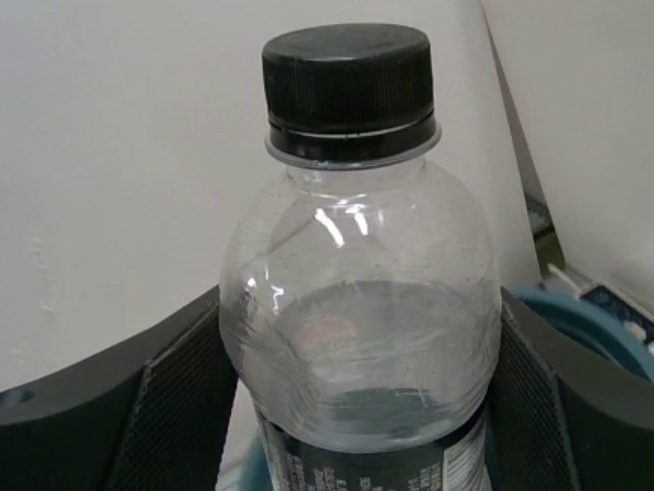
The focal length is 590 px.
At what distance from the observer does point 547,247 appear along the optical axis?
2.443 feet

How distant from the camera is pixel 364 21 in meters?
0.555

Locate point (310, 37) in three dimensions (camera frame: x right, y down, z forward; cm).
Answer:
(-0.3, -3.8, 10.8)

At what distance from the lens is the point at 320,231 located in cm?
10.7

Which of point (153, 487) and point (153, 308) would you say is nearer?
point (153, 487)

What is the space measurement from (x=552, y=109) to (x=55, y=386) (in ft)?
1.866

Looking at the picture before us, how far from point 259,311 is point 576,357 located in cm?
5.6

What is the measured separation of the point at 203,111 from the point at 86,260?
179 mm

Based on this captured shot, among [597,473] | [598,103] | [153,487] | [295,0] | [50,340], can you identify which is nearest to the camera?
[597,473]

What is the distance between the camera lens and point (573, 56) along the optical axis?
0.489m

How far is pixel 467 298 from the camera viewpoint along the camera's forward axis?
109 millimetres

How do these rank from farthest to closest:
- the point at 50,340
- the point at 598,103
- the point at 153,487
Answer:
1. the point at 50,340
2. the point at 598,103
3. the point at 153,487

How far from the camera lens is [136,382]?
9.1 cm

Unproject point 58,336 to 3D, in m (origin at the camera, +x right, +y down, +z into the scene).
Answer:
(-0.260, 0.088, 0.605)

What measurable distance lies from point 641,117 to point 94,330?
542 mm

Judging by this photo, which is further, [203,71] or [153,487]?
[203,71]

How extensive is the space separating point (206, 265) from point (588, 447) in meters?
0.573

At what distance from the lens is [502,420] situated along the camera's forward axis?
11.7cm

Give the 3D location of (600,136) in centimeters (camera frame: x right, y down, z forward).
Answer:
(25.1, -10.0, 51.7)

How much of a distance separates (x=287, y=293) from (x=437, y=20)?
1.748ft

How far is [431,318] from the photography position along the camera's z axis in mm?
107

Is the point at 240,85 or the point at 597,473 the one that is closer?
the point at 597,473

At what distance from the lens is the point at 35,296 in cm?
58.0
